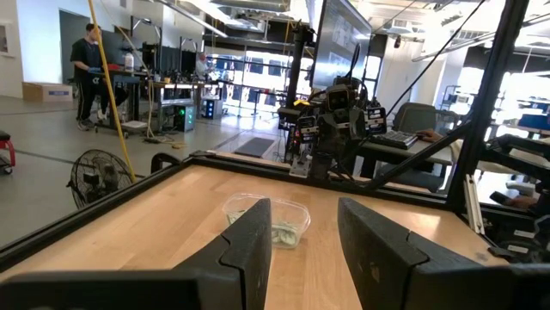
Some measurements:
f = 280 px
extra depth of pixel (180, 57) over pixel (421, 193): 353.2 centimetres.
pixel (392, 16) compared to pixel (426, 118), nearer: Pixel (426, 118).
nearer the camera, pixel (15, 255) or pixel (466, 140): Pixel (15, 255).
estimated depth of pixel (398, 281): 6.3 centimetres.
